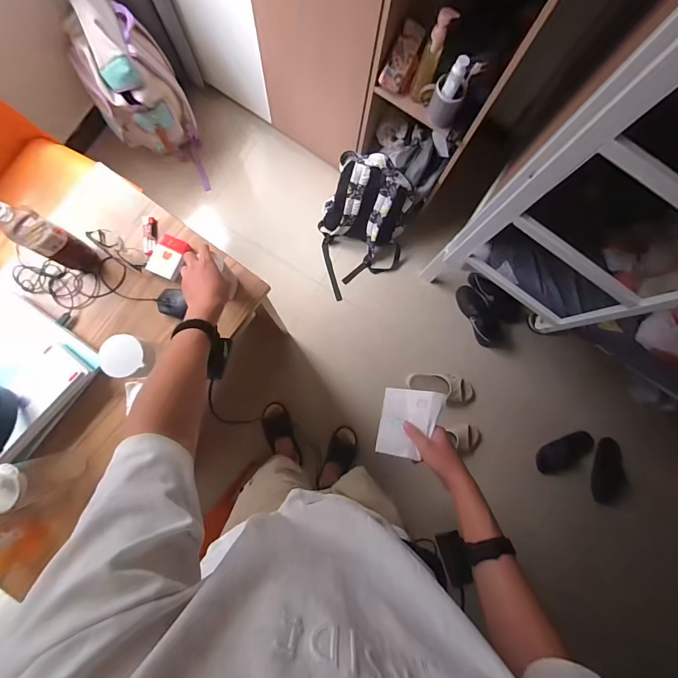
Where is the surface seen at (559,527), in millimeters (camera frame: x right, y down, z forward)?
(1103, 942, 1749)

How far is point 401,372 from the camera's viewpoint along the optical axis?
5.067 ft

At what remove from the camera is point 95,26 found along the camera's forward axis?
3.588 feet

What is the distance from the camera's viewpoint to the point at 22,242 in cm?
62.0

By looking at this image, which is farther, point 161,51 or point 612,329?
point 161,51

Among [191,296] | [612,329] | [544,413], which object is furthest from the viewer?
[544,413]

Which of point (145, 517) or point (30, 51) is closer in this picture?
point (145, 517)

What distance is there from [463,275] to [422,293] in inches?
7.46

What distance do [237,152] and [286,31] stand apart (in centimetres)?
90.3

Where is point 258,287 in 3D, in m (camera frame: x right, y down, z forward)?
(-0.183, -0.117, 0.789)

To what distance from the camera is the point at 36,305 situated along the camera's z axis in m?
0.743

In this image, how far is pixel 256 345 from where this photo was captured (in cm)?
140.6

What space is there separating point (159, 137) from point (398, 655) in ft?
5.640

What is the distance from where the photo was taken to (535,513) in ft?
5.909

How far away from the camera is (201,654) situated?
0.213 metres

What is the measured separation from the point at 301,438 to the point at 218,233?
1.434 m

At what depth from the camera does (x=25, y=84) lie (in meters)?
1.237

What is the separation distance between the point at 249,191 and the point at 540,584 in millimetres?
2532

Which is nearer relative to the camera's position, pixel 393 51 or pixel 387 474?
pixel 393 51

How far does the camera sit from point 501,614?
0.436 m

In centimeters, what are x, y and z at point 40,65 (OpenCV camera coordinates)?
(-106.1, -97.3, 124.2)

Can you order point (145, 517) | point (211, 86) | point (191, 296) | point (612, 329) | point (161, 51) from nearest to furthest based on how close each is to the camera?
point (145, 517), point (191, 296), point (612, 329), point (161, 51), point (211, 86)

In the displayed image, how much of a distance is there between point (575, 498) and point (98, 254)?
2.147 m
